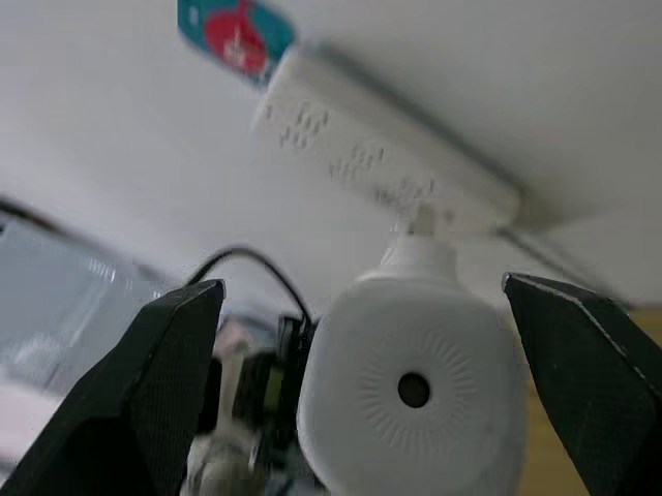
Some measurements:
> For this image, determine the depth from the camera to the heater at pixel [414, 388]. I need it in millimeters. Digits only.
87
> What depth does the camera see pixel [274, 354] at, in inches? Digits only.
8.9
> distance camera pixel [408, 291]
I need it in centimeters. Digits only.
9.2
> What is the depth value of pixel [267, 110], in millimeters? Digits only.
266
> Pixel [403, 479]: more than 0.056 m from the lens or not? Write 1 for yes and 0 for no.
1
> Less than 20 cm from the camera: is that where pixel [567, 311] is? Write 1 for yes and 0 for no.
1
